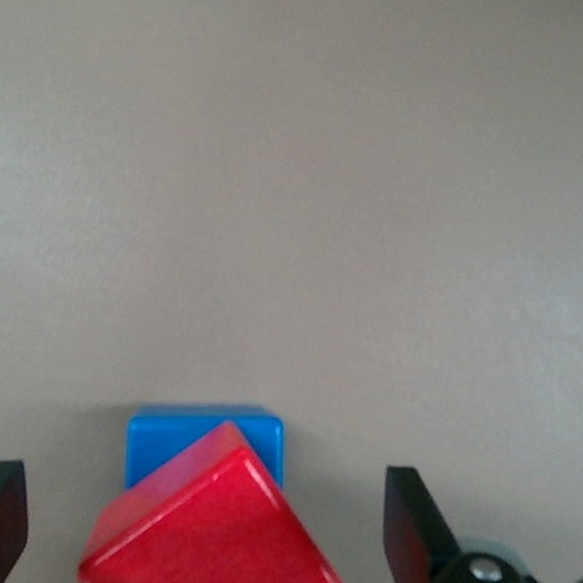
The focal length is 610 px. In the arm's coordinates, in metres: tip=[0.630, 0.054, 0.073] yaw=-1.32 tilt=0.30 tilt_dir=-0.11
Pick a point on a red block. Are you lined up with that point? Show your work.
Red block: at (217, 553)
Going straight down, the gripper lands at: (211, 481)
Error right in the picture ≈ 0.000 m
Error up in the picture ≈ -0.013 m
Picture right, in the arm's axes = (cos(yaw), sin(yaw)) = (cos(-1.32), sin(-1.32)) = (0.248, -0.969)
Picture up, in the arm's axes = (-sin(yaw), cos(yaw)) = (0.969, 0.248)
Move = error right * picture right + error up * picture up = 0.000 * (0.248, -0.969) + (-0.013) * (0.969, 0.248) = (-0.013, -0.003) m
Goal = tip + move = (0.630, 0.054) + (-0.013, -0.003) = (0.617, 0.051) m
Distance to move = sqrt((-0.013)^2 + (-0.003)^2) = 0.013 m
Lined up (within 0.02 m)? 0.013 < 0.02, so yes
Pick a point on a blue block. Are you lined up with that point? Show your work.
Blue block: at (160, 443)
Going straight down, the gripper lands at: (211, 481)
Error right in the picture ≈ -0.015 m
Error up in the picture ≈ 0.007 m
Picture right, in the arm's axes = (cos(yaw), sin(yaw)) = (cos(-1.32), sin(-1.32)) = (0.248, -0.969)
Picture up, in the arm's axes = (-sin(yaw), cos(yaw)) = (0.969, 0.248)
Move = error right * picture right + error up * picture up = -0.015 * (0.248, -0.969) + 0.007 * (0.969, 0.248) = (0.003, 0.016) m
Goal = tip + move = (0.630, 0.054) + (0.003, 0.016) = (0.633, 0.070) m
Distance to move = sqrt(0.003^2 + 0.016^2) = 0.016 m
Lined up (within 0.02 m)? 0.016 < 0.02, so yes
